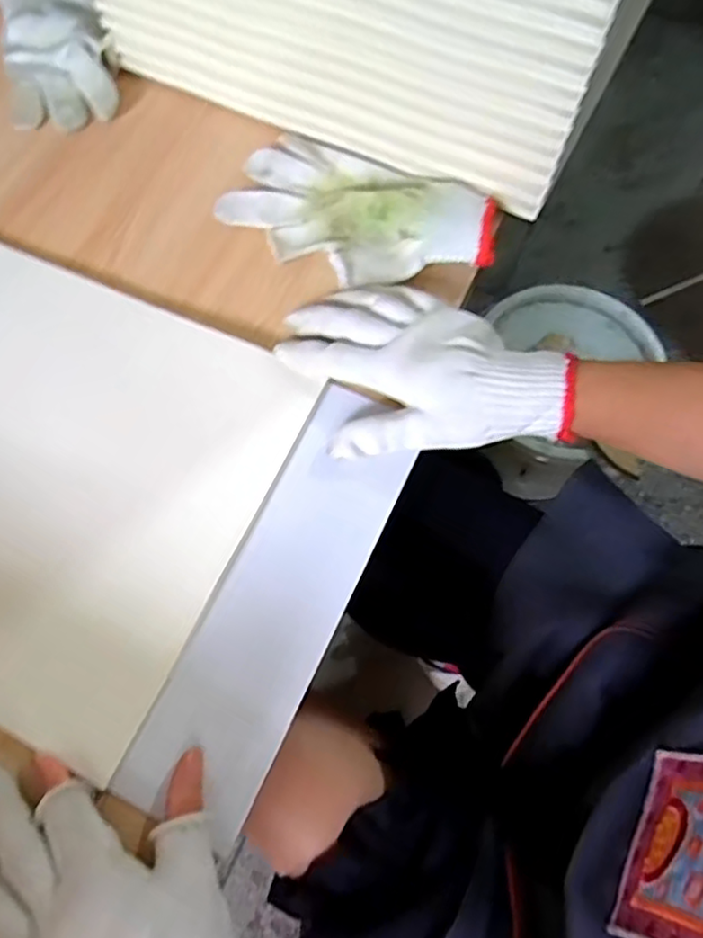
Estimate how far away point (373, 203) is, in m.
0.46
